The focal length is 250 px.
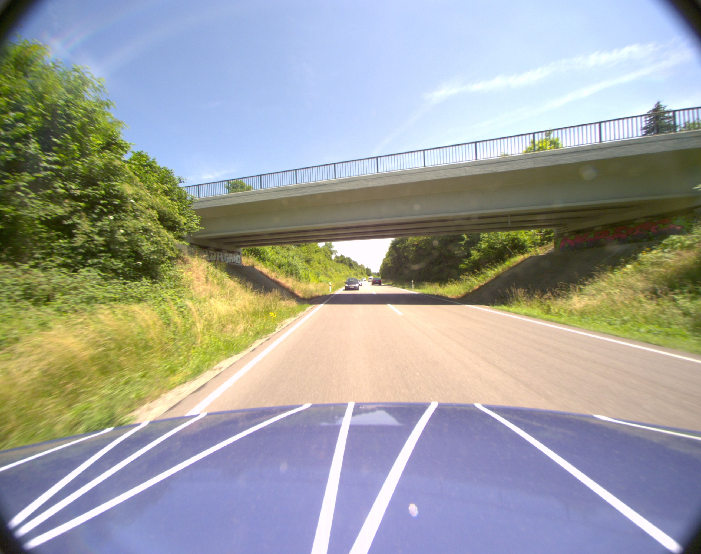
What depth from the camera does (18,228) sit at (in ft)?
21.5

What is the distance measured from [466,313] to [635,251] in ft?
31.3

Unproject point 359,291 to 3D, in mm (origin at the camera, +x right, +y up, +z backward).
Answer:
(814, -1334, -28452)

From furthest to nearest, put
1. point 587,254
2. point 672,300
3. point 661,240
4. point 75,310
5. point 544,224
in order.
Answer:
point 544,224
point 587,254
point 661,240
point 672,300
point 75,310

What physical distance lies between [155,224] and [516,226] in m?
20.4

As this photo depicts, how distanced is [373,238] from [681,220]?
1682 cm

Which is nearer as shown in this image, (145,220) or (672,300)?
(672,300)

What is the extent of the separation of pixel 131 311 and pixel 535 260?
23.6 meters

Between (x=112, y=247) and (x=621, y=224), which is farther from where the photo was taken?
(x=621, y=224)

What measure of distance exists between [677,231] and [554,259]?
5.43 meters

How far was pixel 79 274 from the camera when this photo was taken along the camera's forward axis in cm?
732

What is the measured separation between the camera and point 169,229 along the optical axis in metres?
13.3

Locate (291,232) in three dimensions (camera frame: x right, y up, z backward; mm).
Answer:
(-4068, 3218, -16685)

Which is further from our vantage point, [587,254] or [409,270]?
[409,270]

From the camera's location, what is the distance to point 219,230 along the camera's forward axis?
59.0 feet

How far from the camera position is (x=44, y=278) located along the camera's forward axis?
22.7 feet

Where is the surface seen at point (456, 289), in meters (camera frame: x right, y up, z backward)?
(9.73, -0.90, -22.87)

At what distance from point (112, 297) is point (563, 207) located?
18768mm

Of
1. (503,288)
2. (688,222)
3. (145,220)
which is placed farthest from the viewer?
(503,288)

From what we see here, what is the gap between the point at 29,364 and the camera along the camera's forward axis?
3.28 meters

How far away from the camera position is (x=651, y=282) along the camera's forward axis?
30.2ft

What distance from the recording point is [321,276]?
5232 cm

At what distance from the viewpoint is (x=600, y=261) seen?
42.7ft
